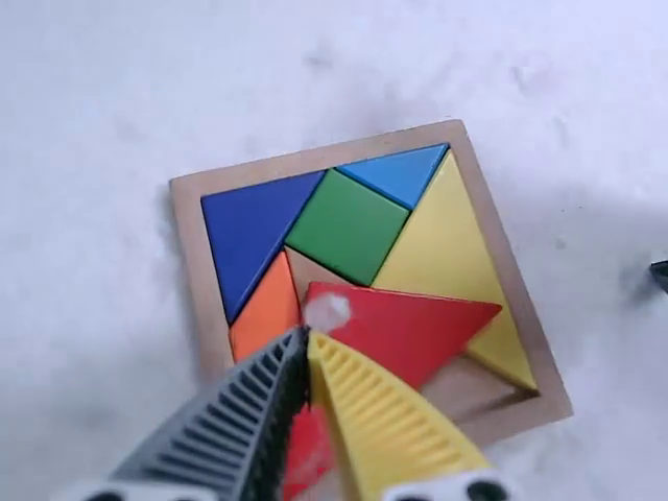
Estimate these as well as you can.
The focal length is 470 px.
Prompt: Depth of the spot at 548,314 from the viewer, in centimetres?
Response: 18.9

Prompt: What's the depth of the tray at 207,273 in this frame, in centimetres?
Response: 17.3

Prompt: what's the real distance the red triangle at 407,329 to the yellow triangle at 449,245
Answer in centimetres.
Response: 3.8

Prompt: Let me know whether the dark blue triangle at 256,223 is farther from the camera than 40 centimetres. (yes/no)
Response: No

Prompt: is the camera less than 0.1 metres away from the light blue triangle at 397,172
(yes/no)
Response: No

